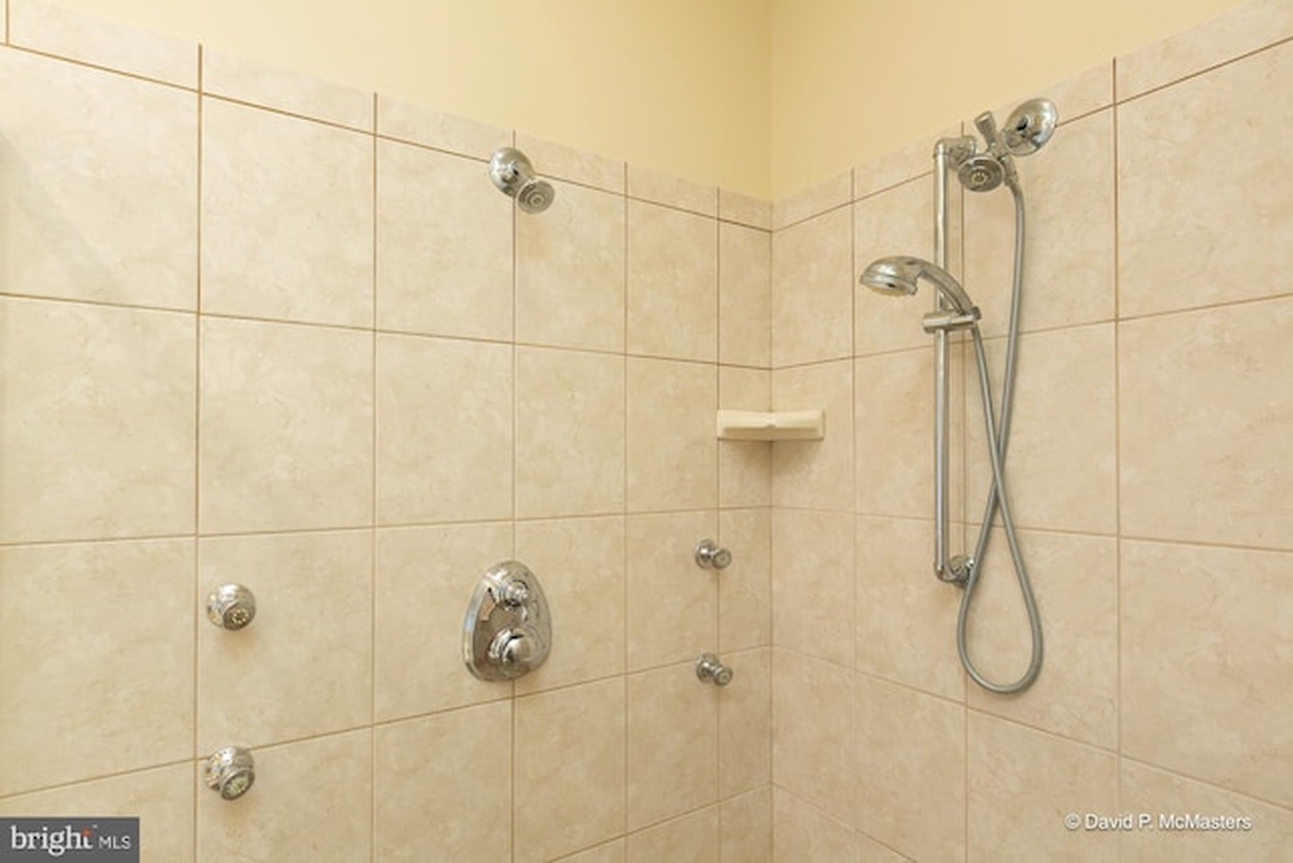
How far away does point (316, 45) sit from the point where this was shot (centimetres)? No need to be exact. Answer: Estimated at 121 centimetres.
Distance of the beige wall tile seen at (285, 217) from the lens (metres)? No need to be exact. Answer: Roughly 1.17 metres from the viewpoint.
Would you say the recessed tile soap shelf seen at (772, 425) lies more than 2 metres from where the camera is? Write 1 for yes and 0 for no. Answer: 0
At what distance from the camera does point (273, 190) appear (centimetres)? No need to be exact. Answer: About 116 centimetres from the camera.
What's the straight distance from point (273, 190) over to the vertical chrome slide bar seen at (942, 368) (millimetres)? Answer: Just about 1065 millimetres.
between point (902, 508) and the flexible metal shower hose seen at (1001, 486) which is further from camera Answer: The more distant is point (902, 508).
